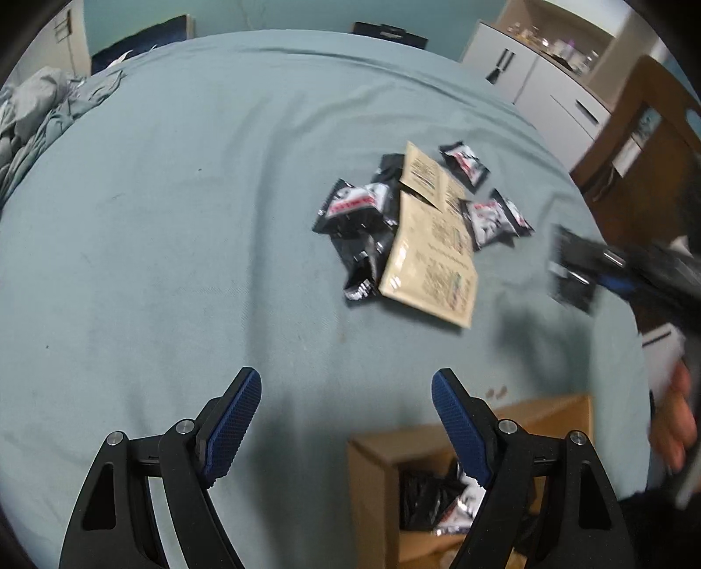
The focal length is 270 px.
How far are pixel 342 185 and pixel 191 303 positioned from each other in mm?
162

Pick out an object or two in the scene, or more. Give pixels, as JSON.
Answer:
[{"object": "wooden chair", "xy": [636, 144]}, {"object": "cardboard box", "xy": [380, 459]}]

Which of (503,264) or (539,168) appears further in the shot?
(539,168)

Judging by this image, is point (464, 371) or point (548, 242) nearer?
point (464, 371)

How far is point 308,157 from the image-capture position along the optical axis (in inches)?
9.88

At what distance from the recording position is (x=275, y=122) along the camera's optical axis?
0.872ft

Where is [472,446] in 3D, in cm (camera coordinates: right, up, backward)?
(3.9, -4.6, -6.9)

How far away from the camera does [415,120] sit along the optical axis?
1.069 feet

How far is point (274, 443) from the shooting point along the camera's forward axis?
0.16 m

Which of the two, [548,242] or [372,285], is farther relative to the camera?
[548,242]

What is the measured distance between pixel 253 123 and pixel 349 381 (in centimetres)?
30.2

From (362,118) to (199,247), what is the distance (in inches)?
10.38

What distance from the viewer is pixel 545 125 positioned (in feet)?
2.62

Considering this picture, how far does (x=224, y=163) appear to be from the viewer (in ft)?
0.75

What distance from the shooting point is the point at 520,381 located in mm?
212

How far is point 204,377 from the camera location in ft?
0.53

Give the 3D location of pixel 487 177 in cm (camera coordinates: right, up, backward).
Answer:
(19.2, 16.6, -31.0)

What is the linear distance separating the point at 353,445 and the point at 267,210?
195 millimetres
